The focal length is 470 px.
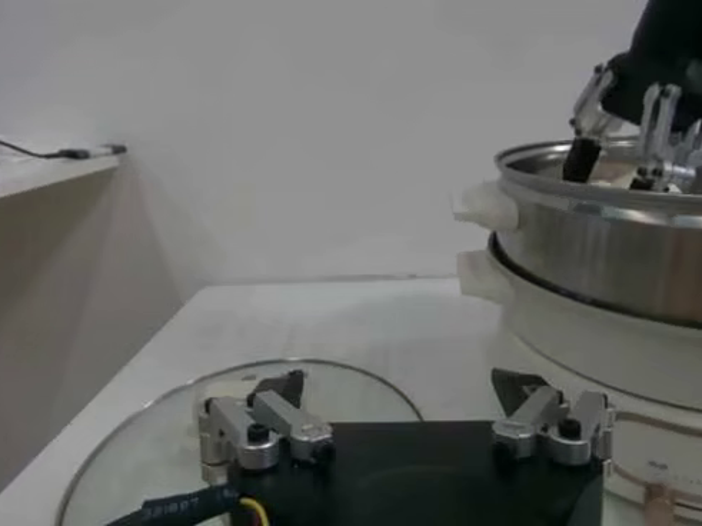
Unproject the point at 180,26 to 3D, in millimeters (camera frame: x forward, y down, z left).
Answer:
(639, -316, 227)

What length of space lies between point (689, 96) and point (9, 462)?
1.229 m

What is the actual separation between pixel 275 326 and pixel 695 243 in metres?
0.475

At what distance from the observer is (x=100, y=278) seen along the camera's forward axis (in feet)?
2.582

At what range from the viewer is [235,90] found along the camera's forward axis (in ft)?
2.165

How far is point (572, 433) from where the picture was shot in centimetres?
14.8

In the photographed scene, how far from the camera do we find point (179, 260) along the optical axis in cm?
76.1

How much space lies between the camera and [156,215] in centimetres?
73.8

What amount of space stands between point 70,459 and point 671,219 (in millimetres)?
484

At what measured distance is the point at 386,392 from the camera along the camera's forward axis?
17.88 inches

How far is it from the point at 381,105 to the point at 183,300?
0.444 meters

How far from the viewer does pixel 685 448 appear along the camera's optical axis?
27.2cm

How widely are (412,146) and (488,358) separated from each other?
1.031 feet

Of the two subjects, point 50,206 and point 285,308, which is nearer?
point 285,308

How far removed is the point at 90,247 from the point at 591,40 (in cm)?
79.0

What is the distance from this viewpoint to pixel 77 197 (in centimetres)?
74.3

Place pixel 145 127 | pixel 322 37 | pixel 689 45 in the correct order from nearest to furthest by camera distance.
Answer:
pixel 689 45
pixel 322 37
pixel 145 127

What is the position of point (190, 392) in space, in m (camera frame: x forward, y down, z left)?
(0.486, 0.132, 0.163)

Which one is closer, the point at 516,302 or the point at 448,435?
the point at 448,435

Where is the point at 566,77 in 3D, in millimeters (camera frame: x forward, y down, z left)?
(600, -242, -283)

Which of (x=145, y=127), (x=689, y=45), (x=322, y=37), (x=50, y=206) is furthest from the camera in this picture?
(x=50, y=206)

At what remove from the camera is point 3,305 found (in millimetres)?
826

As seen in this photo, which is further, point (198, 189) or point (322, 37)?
point (198, 189)
